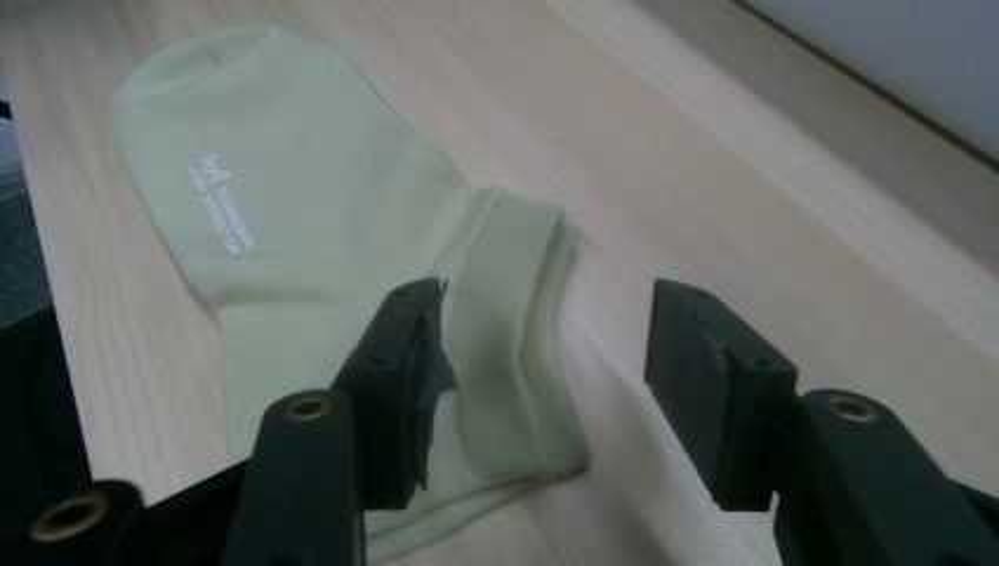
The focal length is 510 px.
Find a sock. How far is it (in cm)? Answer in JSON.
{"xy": [314, 208], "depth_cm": 15.4}
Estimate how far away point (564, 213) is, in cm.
14.9
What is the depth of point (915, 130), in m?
0.158
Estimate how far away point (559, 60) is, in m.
0.182
